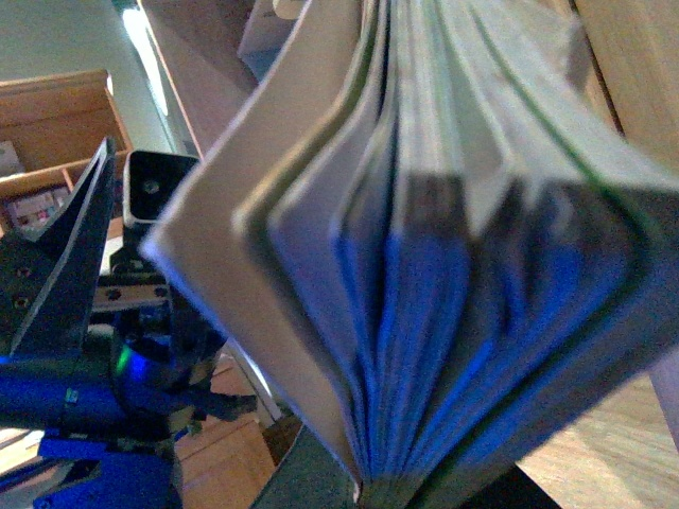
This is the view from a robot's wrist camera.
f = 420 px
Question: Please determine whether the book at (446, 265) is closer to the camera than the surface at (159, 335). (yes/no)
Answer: yes

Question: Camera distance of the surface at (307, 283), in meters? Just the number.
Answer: 0.061

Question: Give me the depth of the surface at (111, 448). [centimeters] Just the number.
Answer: 23.8

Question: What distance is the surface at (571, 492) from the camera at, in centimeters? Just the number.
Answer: 27.0

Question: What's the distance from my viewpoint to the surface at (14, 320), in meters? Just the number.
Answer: 0.168

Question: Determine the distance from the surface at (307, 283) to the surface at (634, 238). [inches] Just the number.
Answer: 1.8

